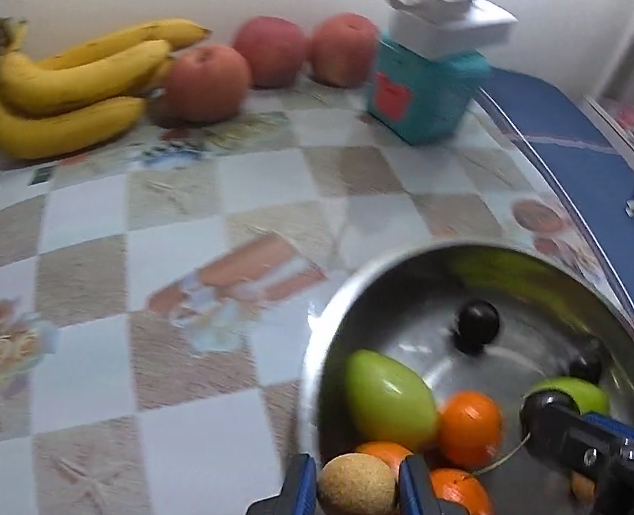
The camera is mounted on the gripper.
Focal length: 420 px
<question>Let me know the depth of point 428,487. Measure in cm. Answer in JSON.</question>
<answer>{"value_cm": 9.0}</answer>
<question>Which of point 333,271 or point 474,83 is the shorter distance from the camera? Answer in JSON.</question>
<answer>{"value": "point 333,271"}</answer>
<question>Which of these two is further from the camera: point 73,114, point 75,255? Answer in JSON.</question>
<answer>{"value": "point 73,114"}</answer>
